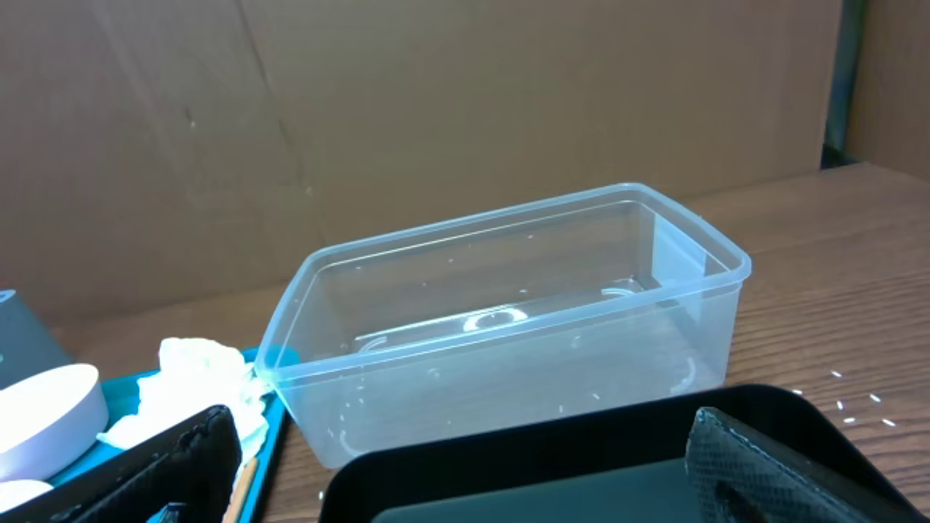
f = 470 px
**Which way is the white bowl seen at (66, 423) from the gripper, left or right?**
Left!

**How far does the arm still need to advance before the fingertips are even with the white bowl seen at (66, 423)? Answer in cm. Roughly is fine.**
That'd be 20 centimeters.

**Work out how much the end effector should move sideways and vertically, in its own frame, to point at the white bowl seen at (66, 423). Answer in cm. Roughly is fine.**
Go 31 centimeters left and 19 centimeters down.

